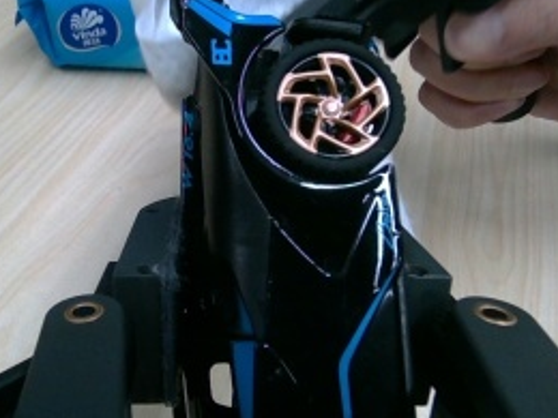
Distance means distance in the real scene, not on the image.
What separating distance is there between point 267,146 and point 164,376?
4.0 cm

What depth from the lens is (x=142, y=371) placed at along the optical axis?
0.073 m

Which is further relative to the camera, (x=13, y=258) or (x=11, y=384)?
(x=13, y=258)

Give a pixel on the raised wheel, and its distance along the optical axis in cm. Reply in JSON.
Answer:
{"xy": [329, 108], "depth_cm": 7.4}

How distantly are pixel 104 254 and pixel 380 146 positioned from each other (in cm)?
16.3

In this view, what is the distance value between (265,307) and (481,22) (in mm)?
117

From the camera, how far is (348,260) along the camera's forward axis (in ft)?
0.242

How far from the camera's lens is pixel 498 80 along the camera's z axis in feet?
0.631

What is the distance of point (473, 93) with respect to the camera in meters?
0.196

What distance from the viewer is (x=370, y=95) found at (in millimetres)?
76

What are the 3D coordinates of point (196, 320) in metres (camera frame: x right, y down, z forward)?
(-0.015, 0.019, 0.080)

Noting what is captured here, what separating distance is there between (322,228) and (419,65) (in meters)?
0.155

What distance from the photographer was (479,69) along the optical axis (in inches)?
7.57

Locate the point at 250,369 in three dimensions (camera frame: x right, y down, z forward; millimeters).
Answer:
(-5, 25, 72)

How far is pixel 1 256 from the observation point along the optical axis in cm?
19.3

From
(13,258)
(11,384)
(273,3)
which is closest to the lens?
(11,384)

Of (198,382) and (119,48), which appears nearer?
(198,382)

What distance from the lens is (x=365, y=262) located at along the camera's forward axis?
0.243 feet
